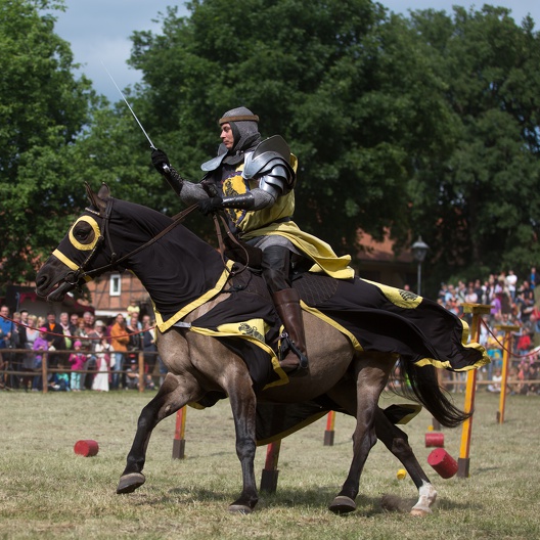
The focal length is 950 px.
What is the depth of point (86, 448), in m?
9.648
